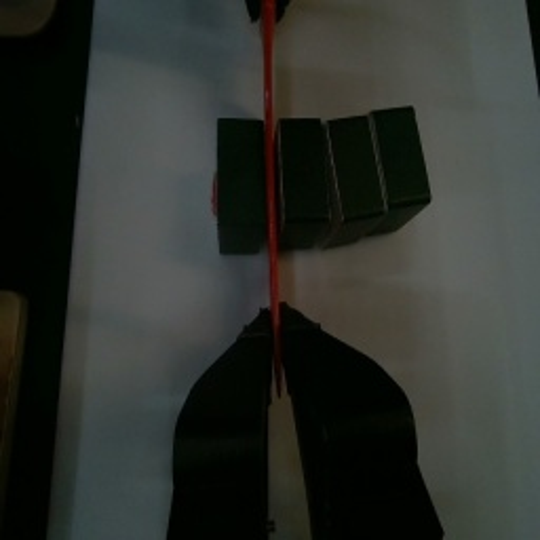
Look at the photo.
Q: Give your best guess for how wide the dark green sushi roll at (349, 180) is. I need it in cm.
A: 2.1 cm.
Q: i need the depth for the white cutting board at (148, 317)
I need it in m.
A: 0.145 m.
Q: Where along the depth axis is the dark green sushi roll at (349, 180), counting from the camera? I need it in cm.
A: 13.1 cm.
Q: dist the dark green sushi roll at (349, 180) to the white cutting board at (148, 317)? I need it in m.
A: 0.097 m.
